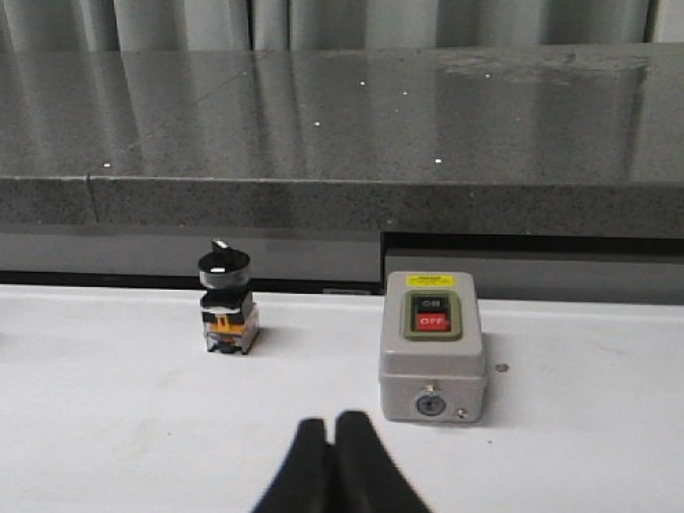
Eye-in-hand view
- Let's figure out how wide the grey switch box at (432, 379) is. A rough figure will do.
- Best guess: 6 cm.
